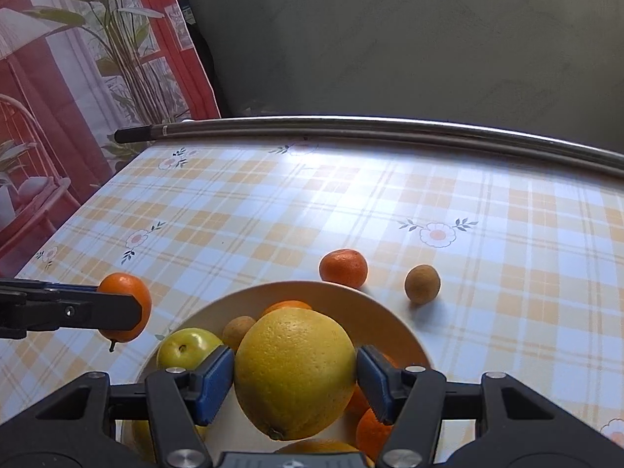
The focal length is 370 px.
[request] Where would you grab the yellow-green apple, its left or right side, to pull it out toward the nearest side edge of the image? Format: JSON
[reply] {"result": "left"}
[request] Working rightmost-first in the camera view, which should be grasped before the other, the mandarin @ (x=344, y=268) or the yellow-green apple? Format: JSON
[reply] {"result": "the mandarin"}
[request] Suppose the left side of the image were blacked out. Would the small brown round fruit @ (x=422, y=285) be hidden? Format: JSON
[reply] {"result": "no"}
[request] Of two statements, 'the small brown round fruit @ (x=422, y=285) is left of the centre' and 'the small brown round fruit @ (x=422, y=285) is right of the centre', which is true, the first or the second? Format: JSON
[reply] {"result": "the second"}
